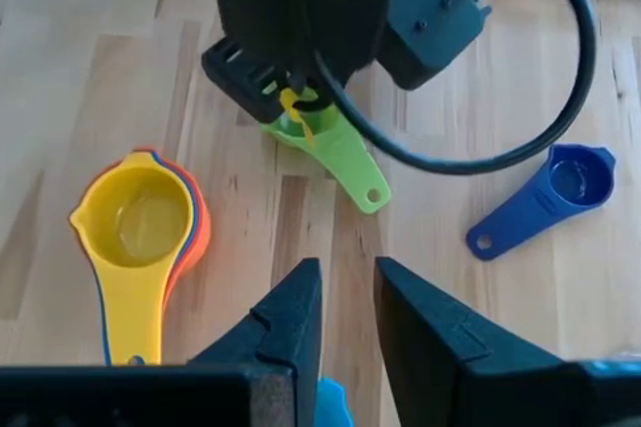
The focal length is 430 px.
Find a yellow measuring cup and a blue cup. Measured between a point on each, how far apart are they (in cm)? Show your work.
Yellow measuring cup: at (138, 219), depth ≈ 29.9 cm
Blue cup: at (569, 187), depth ≈ 35.1 cm
Difference across the image ≈ 33.3 cm
Depth difference = 35.1 - 29.9 = 5.2 cm
Straight-line distance = sqrt(difference across the image^2 + depth difference^2) = sqrt(33.3^2 + 5.2^2) = 33.7 cm
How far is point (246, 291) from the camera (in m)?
0.327
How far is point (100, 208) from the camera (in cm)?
27.9
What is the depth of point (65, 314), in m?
0.317
